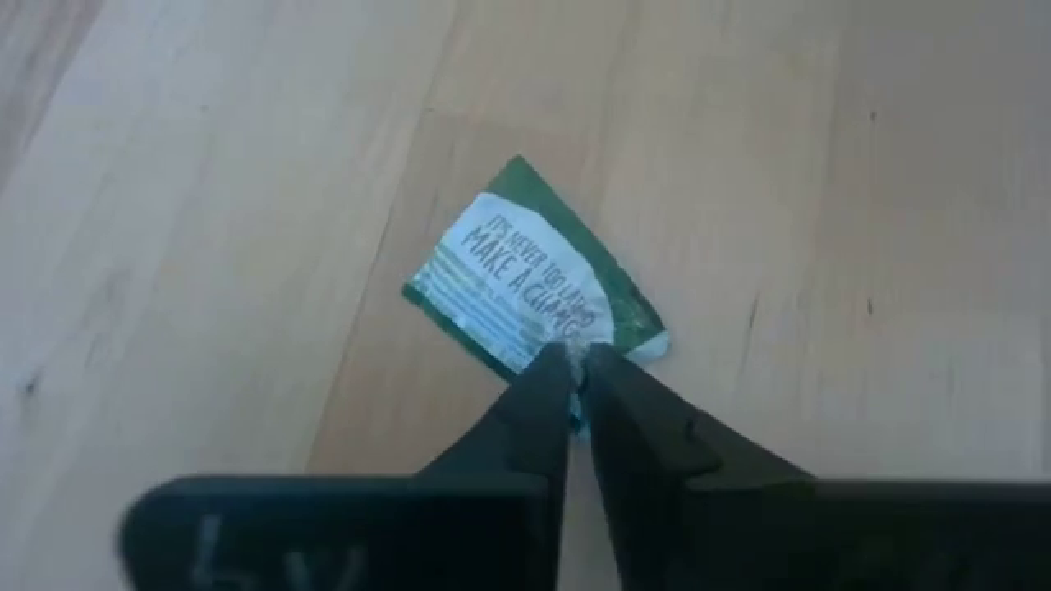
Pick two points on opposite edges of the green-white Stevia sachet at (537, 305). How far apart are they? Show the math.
Physical size ≈ 3.2 cm
Opposite edges: (482, 361), (600, 243)
Size in the image = √((600 − 482)² + (361 − 243)²) = 167 px
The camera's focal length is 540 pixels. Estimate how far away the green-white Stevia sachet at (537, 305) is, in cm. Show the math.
Distance from the camera = focal length × physical size ÷ size in the image = 540 × 3.2 ÷ 167 = 10.3 cm
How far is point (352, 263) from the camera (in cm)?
11.1
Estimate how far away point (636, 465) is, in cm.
7.5
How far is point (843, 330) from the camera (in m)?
0.103
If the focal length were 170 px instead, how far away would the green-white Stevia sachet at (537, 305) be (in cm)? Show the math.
Distance from the camera = focal length × physical size ÷ size in the image = 170 × 3.2 ÷ 167 = 3.3 cm
